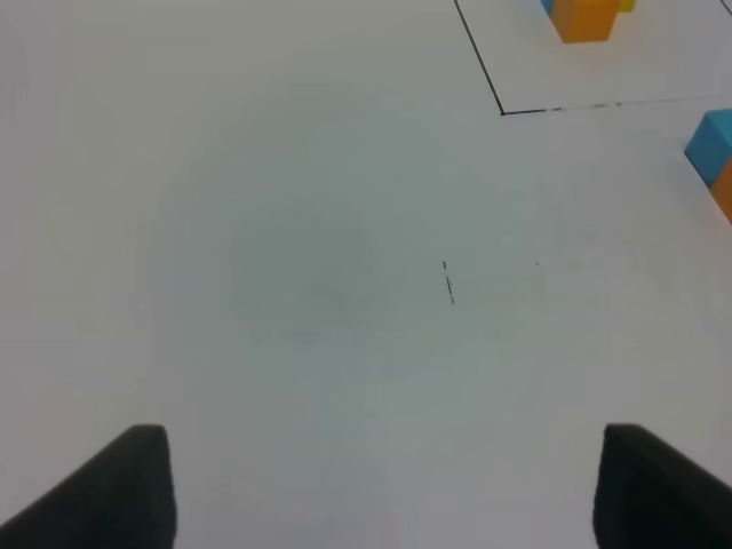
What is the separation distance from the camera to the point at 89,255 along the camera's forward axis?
1.442ft

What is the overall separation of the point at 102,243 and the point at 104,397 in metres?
0.111

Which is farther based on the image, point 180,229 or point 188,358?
point 180,229

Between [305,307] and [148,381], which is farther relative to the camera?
[305,307]

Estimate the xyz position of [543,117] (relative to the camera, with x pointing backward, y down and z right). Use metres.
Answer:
(-0.535, -0.124, 0.132)

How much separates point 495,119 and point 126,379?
0.325 metres

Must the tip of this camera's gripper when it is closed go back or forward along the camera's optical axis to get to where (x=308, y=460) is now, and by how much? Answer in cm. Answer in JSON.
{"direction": "forward", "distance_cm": 24.3}

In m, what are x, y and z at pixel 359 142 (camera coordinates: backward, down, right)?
(-0.512, -0.101, -0.009)

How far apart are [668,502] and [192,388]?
1.064 feet

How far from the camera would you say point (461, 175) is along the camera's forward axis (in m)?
0.495

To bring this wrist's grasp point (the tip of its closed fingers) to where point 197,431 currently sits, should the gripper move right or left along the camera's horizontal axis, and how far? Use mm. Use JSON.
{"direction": "left", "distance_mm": 97}

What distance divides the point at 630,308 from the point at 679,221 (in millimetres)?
87

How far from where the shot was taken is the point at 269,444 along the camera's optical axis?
37.1cm

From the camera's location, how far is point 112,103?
524mm

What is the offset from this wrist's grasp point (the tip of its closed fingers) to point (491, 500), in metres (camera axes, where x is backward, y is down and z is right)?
(-0.235, 0.083, 0.058)

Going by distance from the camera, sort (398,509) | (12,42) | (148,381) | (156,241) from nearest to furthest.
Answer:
(398,509) < (148,381) < (156,241) < (12,42)

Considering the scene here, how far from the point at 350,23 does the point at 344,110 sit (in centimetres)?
11.0

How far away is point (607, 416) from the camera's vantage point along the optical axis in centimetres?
38.9

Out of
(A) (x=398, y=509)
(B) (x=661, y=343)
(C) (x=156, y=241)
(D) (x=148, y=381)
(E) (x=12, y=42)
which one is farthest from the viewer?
(E) (x=12, y=42)

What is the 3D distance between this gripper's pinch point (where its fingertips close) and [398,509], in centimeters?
24.6

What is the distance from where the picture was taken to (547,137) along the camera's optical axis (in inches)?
20.56

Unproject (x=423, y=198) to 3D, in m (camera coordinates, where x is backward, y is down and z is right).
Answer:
(-0.481, -0.056, 0.036)

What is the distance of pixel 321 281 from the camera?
1.427ft

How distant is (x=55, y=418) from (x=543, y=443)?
26.3 cm

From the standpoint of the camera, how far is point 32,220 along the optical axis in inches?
17.89

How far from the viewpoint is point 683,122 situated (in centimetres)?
53.7
